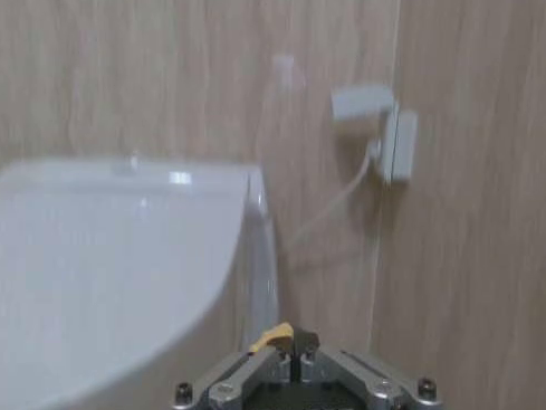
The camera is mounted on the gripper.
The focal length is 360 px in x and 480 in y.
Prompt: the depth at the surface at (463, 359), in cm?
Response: That's 45.8 centimetres.

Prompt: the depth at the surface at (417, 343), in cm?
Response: That's 59.7 centimetres.

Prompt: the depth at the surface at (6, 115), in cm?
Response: That's 77.1 centimetres.

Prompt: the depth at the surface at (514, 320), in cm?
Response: That's 37.2 centimetres.

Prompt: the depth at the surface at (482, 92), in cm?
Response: That's 45.4 centimetres.

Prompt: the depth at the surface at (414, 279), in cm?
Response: That's 62.1 centimetres.

